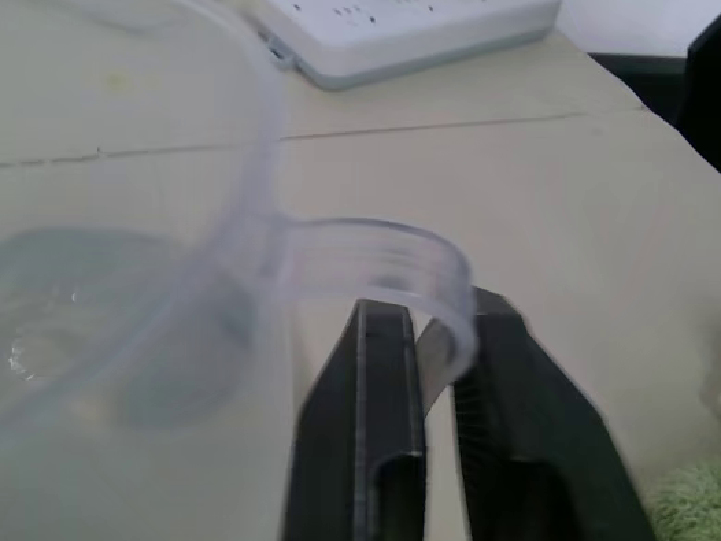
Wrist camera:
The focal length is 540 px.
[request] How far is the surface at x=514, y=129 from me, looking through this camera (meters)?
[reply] 0.293 meters or so.
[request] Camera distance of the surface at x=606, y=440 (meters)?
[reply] I'd say 0.063 meters.
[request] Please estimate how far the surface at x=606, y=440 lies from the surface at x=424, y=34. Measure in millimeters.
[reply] Somewhere around 282 millimeters.
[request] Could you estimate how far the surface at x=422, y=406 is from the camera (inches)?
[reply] Looks like 2.5 inches.
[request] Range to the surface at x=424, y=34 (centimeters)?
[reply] The camera is 30.1 centimeters from the surface at x=424, y=34.
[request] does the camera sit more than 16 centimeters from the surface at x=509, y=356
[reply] No.
